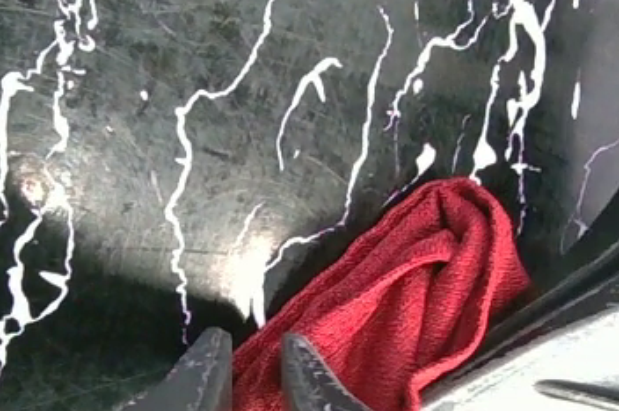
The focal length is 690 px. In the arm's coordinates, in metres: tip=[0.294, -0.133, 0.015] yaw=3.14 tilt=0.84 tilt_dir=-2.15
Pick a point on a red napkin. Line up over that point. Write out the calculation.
Red napkin: at (398, 313)
Where the gripper would land: (245, 344)
Offset right in the picture ≈ 0.032 m
Offset up in the picture ≈ 0.006 m
Picture right, in the arm's axes = (cos(yaw), sin(yaw)) = (cos(3.14), sin(3.14)) = (-1.000, 0.002)
Picture up, in the arm's axes = (-sin(yaw), cos(yaw)) = (-0.002, -1.000)
Move = offset right × picture right + offset up × picture up = 0.032 × (-1.000, 0.002) + 0.006 × (-0.002, -1.000) = (-0.032, -0.006) m
Target = tip + move = (0.294, -0.133) + (-0.032, -0.006) = (0.262, -0.139) m
Distance to move = √((-0.032)² + (-0.006)²) = 0.033 m
Lined up before moving (within 0.02 m)? 0.033 ≥ 0.02, so no
